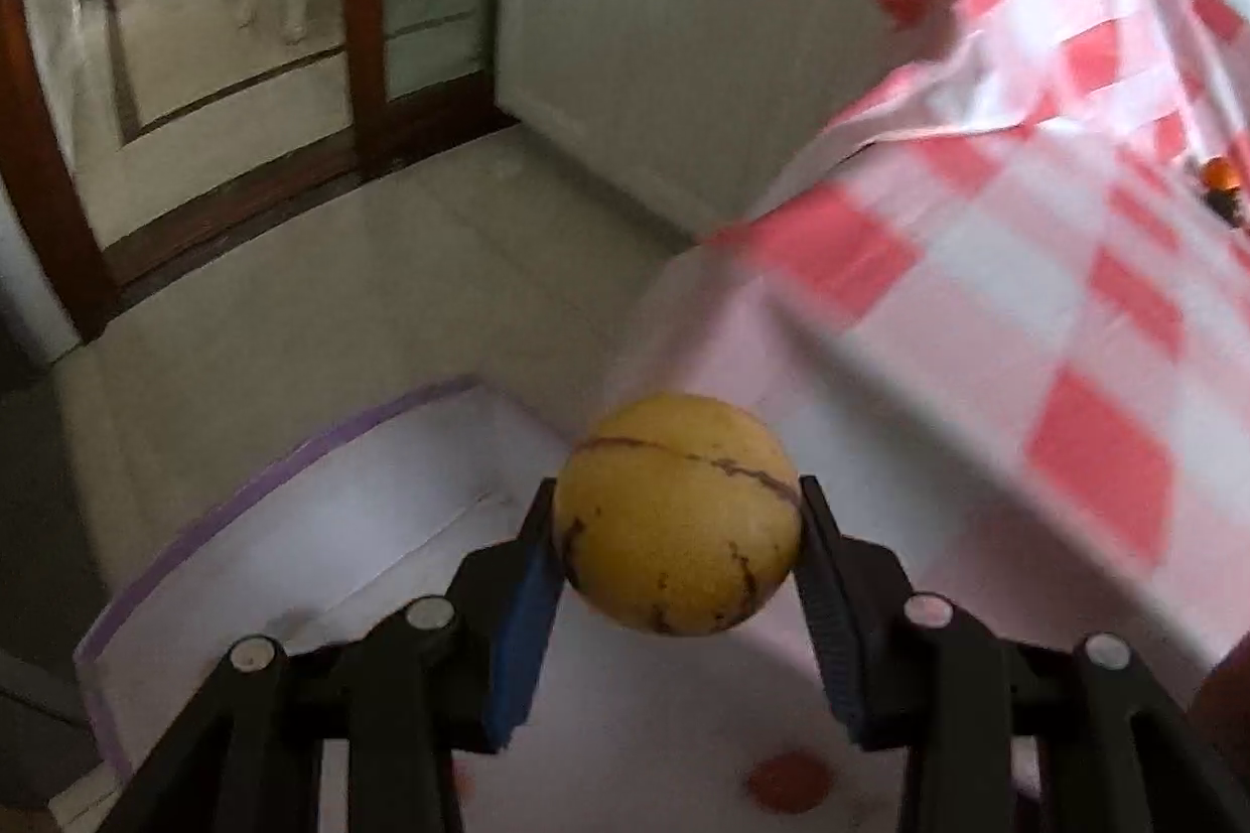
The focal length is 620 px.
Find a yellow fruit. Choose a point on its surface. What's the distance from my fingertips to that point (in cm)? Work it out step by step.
Where the fingertips would meet: at (683, 504), depth ≈ 13.1 cm
Yellow fruit: at (678, 512), depth ≈ 9.2 cm
Ahead = object depth - fingertip depth = 9.2 - 13.1 = -3.9 cm
Right of the fingertips ≈ -0.1 cm
Down from the fingertips ≈ -0.9 cm
Distance = sqrt(ahead^2 + right^2 + down^2) = sqrt((-3.9)^2 + (-0.1)^2 + (-0.9)^2) = 4.0 cm
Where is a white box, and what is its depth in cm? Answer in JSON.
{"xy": [283, 537], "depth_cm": 22.0}
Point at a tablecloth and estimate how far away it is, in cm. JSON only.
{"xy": [1038, 335], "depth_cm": 17.8}
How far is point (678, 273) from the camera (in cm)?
19.0
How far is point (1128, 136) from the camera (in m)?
0.380
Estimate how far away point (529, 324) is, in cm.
101.2
